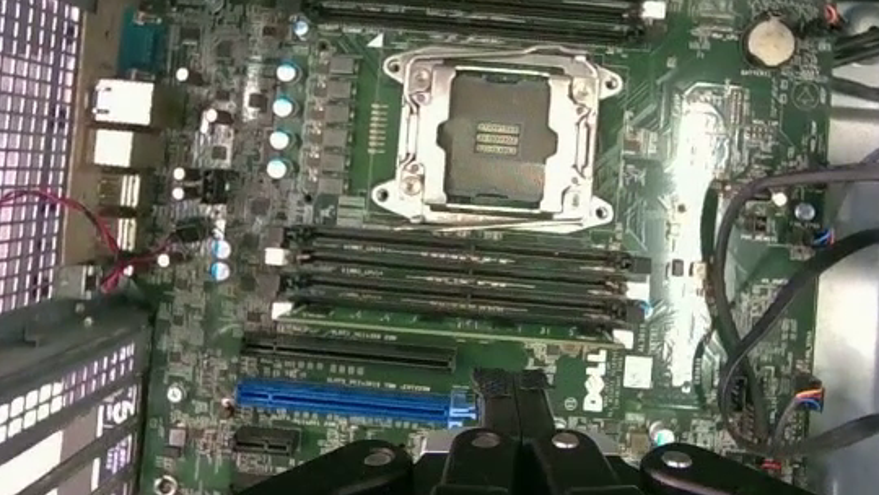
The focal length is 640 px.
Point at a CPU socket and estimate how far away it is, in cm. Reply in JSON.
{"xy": [498, 131], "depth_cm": 27.7}
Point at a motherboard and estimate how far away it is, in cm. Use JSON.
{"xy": [446, 142], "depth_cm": 27.7}
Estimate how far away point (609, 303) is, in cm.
27.2
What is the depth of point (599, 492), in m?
0.085
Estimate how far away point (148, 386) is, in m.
0.279
